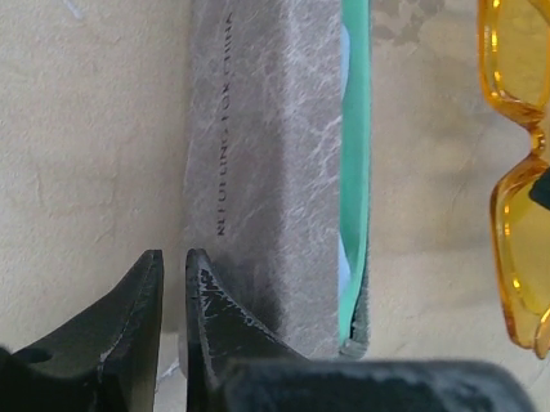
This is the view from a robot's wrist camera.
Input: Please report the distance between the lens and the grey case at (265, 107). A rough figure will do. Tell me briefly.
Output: Around 127 mm.
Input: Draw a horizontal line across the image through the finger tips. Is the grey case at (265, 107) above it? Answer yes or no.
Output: Yes.
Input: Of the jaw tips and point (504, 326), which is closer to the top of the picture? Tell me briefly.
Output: The jaw tips are closer to the top edge than point (504, 326).
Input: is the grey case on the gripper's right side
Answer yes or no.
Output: Yes
